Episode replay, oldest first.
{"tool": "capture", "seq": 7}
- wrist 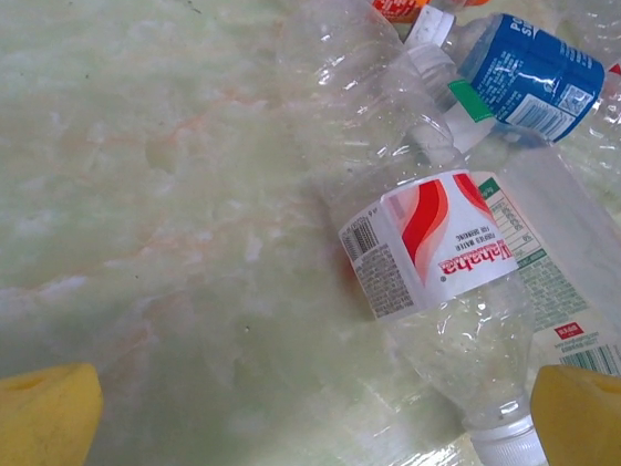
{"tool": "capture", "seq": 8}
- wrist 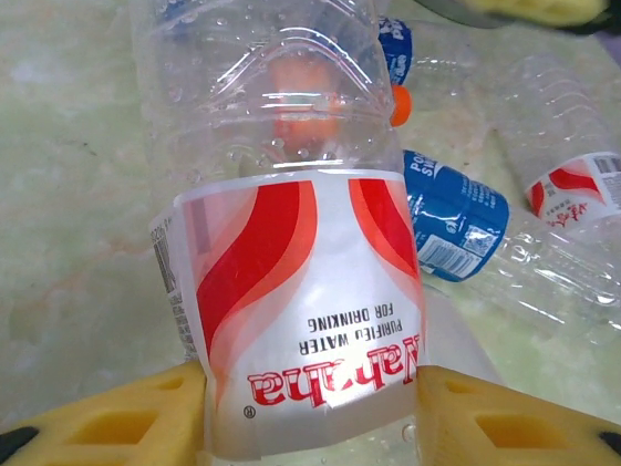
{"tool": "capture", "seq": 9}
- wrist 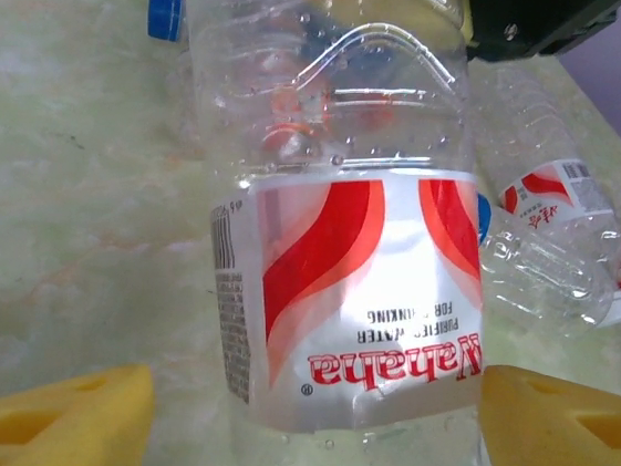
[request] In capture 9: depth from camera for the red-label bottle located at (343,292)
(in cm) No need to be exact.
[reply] 8
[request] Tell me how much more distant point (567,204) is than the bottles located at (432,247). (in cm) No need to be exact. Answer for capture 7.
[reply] 4
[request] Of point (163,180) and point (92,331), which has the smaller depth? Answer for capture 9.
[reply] point (92,331)
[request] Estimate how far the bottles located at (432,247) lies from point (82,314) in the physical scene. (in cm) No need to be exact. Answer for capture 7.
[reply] 15
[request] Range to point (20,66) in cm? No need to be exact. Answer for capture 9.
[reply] 25
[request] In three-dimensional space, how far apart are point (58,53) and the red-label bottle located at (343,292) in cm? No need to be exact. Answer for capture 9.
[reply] 28
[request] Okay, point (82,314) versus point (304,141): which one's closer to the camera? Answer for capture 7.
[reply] point (82,314)
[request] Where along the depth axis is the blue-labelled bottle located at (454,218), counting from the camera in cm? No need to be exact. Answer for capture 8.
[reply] 24
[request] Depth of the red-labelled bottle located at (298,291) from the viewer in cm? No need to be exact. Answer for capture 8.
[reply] 8
